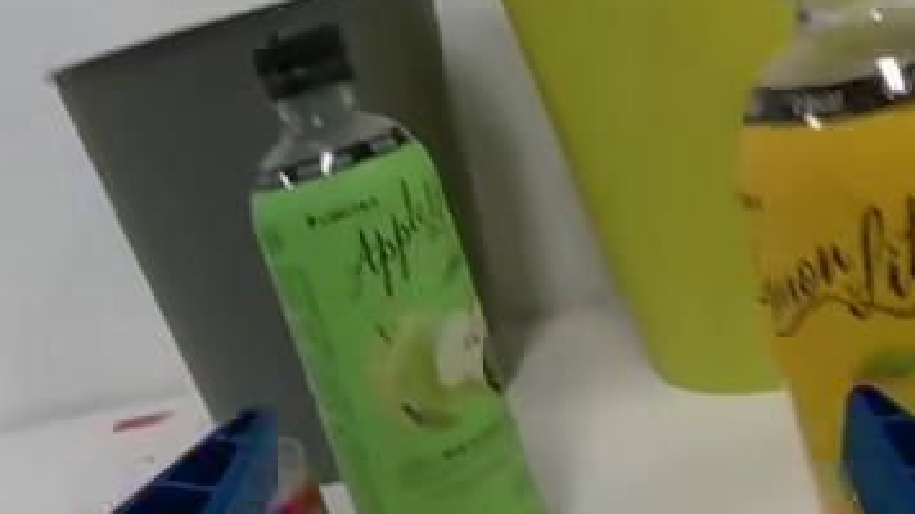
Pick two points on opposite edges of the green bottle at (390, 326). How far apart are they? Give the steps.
Actual size ≈ 6.2 cm
Edges: (299, 357), (477, 297)
Size in pixels = √((477 − 299)² + (357 − 297)²) = 188 px
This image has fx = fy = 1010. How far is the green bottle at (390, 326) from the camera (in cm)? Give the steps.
Depth = focal length × actual size / size in pixels = 1010 × 6.2 / 188 = 33.3 cm
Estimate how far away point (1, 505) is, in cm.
58.9
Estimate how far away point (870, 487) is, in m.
0.132
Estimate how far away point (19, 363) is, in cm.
72.6
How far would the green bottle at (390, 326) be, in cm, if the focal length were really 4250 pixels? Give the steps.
Depth = focal length × actual size / size in pixels = 4250 × 6.2 / 188 = 140.2 cm
